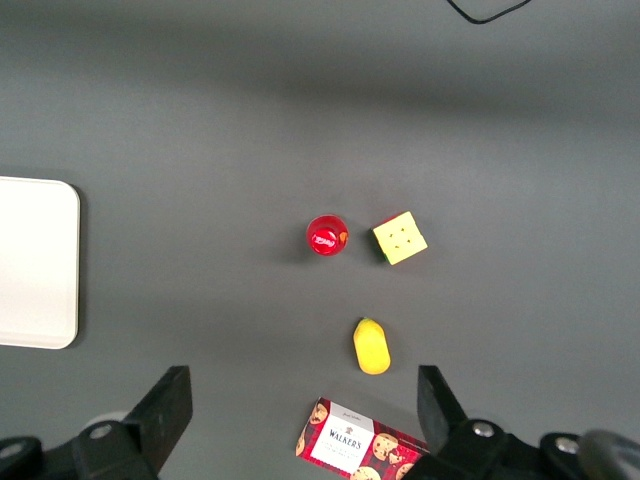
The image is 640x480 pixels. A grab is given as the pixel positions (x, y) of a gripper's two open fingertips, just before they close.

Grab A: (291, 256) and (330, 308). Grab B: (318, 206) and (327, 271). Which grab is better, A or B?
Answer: B

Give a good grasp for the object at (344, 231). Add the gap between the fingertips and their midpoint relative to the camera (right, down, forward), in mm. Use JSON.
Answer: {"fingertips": [[325, 263], [327, 213]], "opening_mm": 56, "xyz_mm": [2, -2, 435]}

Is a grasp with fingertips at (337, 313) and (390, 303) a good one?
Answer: No

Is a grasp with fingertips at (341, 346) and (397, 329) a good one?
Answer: Yes

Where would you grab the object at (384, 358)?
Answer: [[349, 348], [391, 339]]

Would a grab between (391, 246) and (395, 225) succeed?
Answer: No

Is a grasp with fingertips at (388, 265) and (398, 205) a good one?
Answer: Yes

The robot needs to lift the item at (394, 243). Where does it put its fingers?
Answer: [[372, 249], [420, 224]]

